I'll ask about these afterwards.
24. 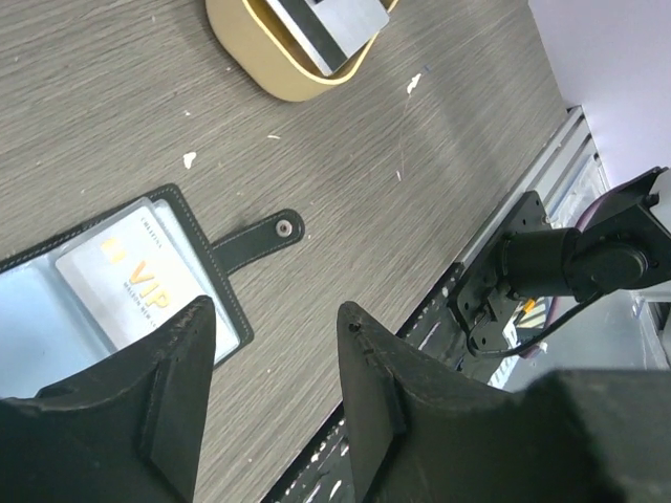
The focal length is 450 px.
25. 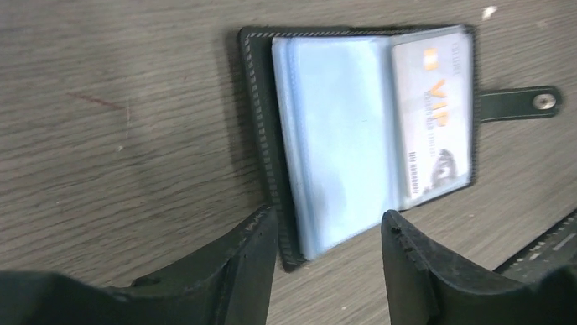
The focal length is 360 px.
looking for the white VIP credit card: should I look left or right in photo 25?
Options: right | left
right
